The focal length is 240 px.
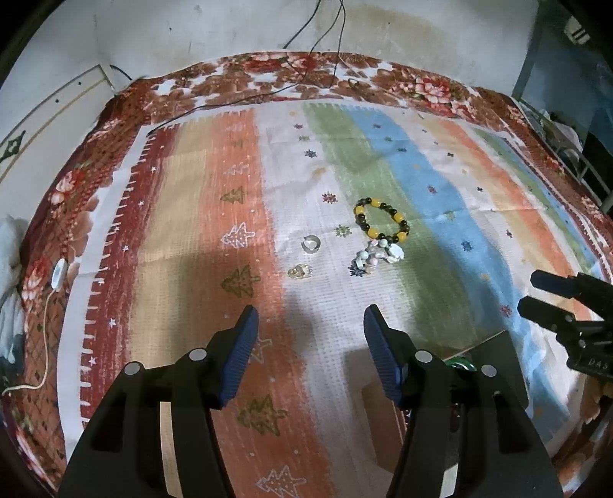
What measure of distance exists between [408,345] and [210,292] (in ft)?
0.69

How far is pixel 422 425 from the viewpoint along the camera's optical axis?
0.147 ft

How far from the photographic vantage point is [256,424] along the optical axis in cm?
15.9

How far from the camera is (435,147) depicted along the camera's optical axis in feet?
1.52

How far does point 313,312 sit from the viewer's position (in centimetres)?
23.1

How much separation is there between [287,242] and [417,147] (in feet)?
1.26

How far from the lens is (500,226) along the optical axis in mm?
334

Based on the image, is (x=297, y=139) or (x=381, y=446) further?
(x=297, y=139)

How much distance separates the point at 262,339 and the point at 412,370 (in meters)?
0.17

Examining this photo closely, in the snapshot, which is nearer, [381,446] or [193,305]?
[381,446]

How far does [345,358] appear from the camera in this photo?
20.6 cm

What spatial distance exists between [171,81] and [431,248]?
92.9cm

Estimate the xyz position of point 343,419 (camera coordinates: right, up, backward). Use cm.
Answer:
(3.0, -14.8, -17.0)

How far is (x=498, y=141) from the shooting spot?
2.007 ft

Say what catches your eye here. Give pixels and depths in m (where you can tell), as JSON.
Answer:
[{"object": "white cord switch", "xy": [57, 272]}, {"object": "yellow-and-dark bead bracelet", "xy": [383, 222]}, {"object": "striped cloth", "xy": [237, 199], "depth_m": 0.313}, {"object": "metal tin", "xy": [494, 344], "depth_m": 0.158}, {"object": "silver ring", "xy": [312, 243]}]

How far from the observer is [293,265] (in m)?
0.26

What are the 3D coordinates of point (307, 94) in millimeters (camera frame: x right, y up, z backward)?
(-8, 450, -558)

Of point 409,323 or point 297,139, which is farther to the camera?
point 297,139
